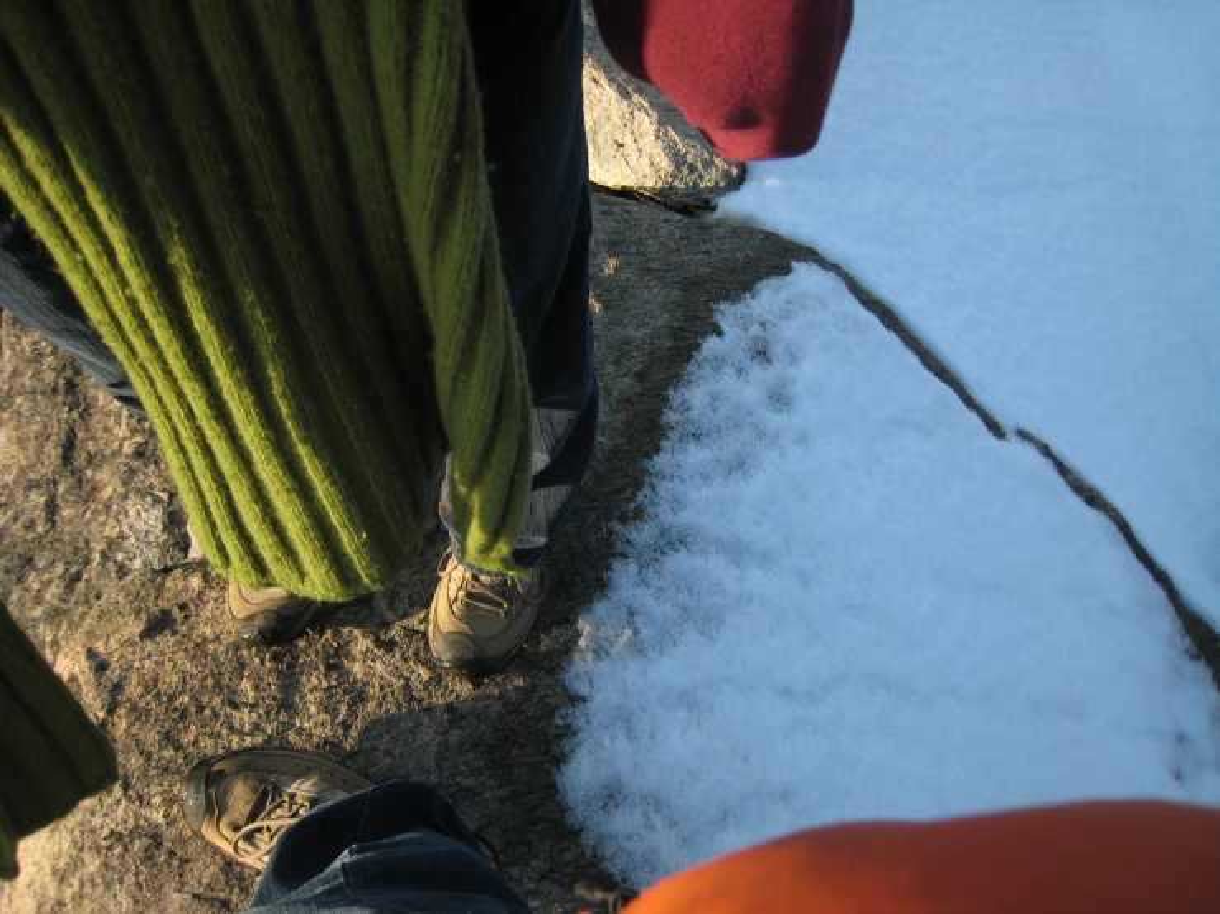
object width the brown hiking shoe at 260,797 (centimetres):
10.7
